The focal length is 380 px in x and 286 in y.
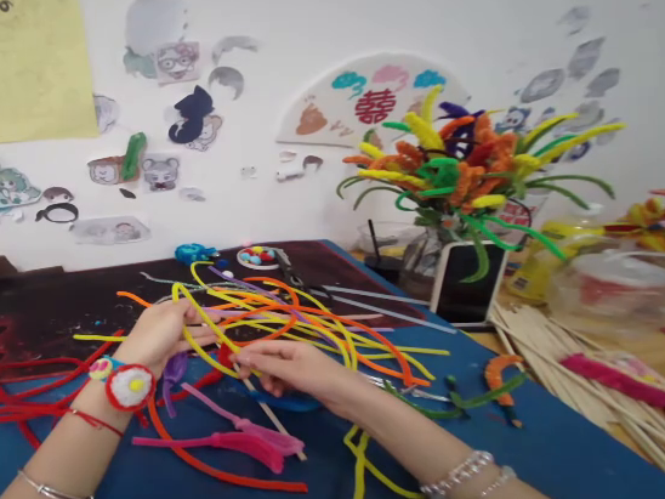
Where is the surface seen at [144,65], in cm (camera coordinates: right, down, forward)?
(-24.2, -33.9, 47.0)

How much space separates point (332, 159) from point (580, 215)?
0.366 m

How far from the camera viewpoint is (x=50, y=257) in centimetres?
56.2

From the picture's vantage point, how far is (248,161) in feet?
2.150

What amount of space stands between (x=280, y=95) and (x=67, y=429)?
24.65 inches

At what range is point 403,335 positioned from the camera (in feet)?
1.894

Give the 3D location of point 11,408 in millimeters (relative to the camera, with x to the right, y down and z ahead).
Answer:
(-313, 224, 309)

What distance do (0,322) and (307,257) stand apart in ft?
1.700

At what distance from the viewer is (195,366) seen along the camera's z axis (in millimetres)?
434

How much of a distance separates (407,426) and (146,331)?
0.741 ft

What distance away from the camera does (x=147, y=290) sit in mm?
554

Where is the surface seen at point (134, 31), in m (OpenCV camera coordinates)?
(-0.241, -0.382, 0.439)

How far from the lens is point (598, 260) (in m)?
0.677

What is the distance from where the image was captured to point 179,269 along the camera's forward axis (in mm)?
628

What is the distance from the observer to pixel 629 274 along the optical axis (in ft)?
2.266

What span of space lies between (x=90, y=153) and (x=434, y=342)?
23.00 inches

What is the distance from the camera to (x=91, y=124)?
47.4cm

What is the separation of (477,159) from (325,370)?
327mm
